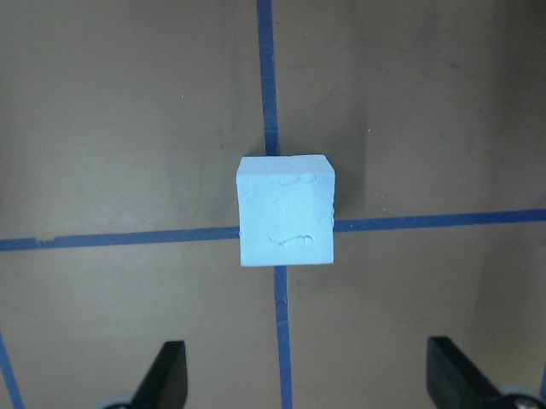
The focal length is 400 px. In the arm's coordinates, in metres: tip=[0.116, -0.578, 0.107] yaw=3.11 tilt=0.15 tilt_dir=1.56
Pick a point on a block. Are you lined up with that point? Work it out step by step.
Block: pixel (285, 192)
Going straight down, the gripper lands at: (291, 241)
Gap right in the picture ≈ -0.004 m
Gap up in the picture ≈ 0.047 m
Picture right, in the arm's axes = (cos(yaw), sin(yaw)) = (cos(3.11), sin(3.11)) = (-1.000, 0.032)
Picture up, in the arm's axes = (-sin(yaw), cos(yaw)) = (-0.032, -1.000)
Move = gap right × picture right + gap up × picture up = -0.004 × (-1.000, 0.032) + 0.047 × (-0.032, -1.000) = (0.002, -0.047) m
Goal = tip + move = (0.116, -0.578) + (0.002, -0.047) = (0.118, -0.625) m
Distance to move = √(0.002² + (-0.047)²) = 0.047 m
Lined up (within 0.02 m)? 0.047 ≥ 0.02, so no
